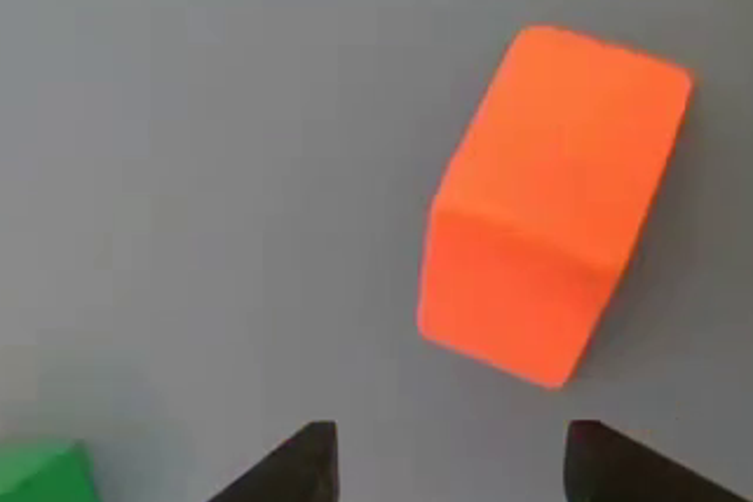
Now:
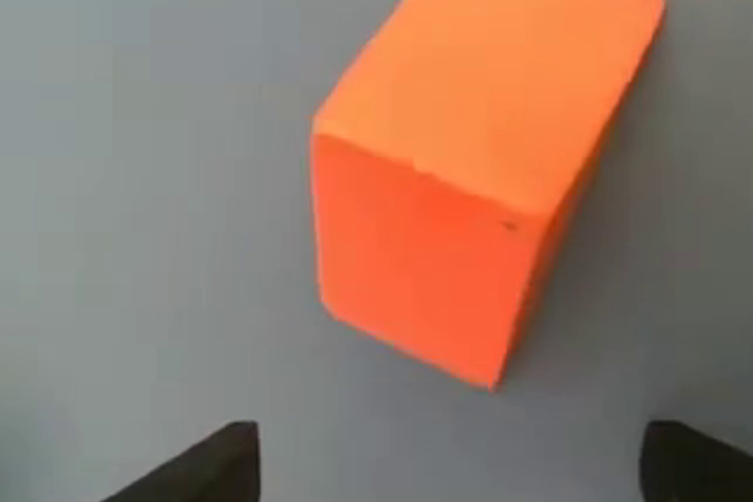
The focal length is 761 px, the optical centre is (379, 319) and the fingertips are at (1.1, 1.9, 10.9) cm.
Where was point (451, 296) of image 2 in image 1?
[535, 324]
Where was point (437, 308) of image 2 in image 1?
[521, 332]
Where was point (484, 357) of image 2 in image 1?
[555, 369]
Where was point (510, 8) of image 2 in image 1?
[574, 96]
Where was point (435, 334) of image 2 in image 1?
[516, 351]
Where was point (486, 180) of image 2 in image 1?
[565, 239]
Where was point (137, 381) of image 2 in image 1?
[249, 396]
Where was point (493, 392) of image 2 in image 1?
[557, 394]
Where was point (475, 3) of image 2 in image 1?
[547, 92]
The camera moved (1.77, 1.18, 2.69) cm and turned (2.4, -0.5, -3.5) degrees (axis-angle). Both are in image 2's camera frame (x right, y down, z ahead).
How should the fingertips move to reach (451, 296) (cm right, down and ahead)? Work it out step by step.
Same point in image 1: (535, 324)
Lens distortion: small
Corrected for the turn = (535, 324) rotated by (-2.4, 0.5, 3.5) degrees = (541, 366)
Disparity in x = 541 − 451 = 90 px
Pixels from centre = 541 − 379 = 162 px
Depth = (focal length × move right − pixels from centre × move ahead) ÷ disparity = (761 × 1.77 − 162 × 2.69) ÷ 90 = (1346.97 − 435.78) ÷ 90 = 911.19 ÷ 90 = 10.1 cm
Right of the camera = (x − centre x) × depth ÷ focal length = (451 − 379) × 10.1 ÷ 761 = 1.0 cm
Down from the camera = (y − centre y) × depth ÷ focal length = (296 − 319) × 10.1 ÷ 761 = -0.3 cm
From the fingertips = (right, down, depth) − fingertips = (1.0, -0.3, 10.1) − (1.1, 1.9, 10.9) = (-0.1, -2.2, -0.8) cm
If I closed now, would that point be between the fingertips? no
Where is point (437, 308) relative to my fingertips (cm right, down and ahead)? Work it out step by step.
Same point in image 1: (521, 332)
Lens distortion: small
Corrected for the turn = (521, 332) rotated by (-2.4, 0.5, 3.5) degrees = (526, 373)
Disparity in x = 526 − 437 = 89 px
Pixels from centre = 526 − 379 = 147 px
Depth = (focal length × move right − pixels from centre × move ahead) ÷ disparity = (761 × 1.77 − 147 × 2.69) ÷ 89 = (1346.97 − 395.43) ÷ 89 = 951.54 ÷ 89 = 10.7 cm
Right of the camera = (x − centre x) × depth ÷ focal length = (437 − 379) × 10.7 ÷ 761 = 0.8 cm
Down from the camera = (y − centre y) × depth ÷ focal length = (308 − 319) × 10.7 ÷ 761 = -0.2 cm
From the fingertips = (right, down, depth) − fingertips = (0.8, -0.2, 10.7) − (1.1, 1.9, 10.9) = (-0.3, -2.1, -0.2) cm
If I closed now, would that point be between the fingertips? no
